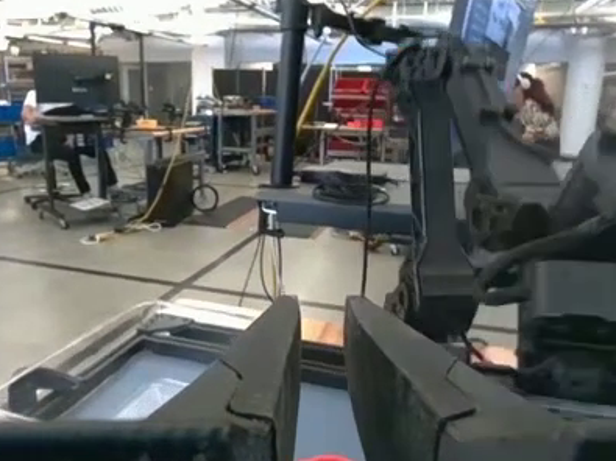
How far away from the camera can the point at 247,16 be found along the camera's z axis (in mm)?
5308

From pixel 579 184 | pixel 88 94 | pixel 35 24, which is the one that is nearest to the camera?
pixel 579 184

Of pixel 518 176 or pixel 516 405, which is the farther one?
pixel 518 176

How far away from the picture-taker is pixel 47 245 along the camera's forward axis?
3686mm

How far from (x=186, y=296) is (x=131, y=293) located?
0.332m

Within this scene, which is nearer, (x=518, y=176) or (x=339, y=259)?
(x=518, y=176)

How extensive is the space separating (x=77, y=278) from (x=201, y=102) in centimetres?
286.5

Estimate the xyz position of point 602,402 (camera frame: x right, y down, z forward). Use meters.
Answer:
(0.175, 0.103, 0.309)

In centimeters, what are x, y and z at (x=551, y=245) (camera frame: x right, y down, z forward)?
(16.3, 1.0, 34.8)

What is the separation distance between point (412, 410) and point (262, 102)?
5.661 meters

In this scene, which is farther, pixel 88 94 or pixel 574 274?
pixel 88 94

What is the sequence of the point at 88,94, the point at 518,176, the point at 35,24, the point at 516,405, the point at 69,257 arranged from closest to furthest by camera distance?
the point at 516,405 < the point at 518,176 < the point at 69,257 < the point at 88,94 < the point at 35,24

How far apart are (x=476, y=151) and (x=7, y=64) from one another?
20.820ft

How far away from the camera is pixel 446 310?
1.789 ft

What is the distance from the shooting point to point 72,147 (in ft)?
14.000

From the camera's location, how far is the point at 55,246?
3.692 m

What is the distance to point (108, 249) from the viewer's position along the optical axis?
364.8 centimetres

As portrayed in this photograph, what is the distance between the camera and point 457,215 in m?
0.555

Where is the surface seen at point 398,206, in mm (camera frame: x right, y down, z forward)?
(168, -45, 962)

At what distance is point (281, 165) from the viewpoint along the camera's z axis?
3.501ft

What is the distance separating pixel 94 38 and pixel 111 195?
6.069ft

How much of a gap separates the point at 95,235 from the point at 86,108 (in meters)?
1.032

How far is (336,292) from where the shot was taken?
3082 mm
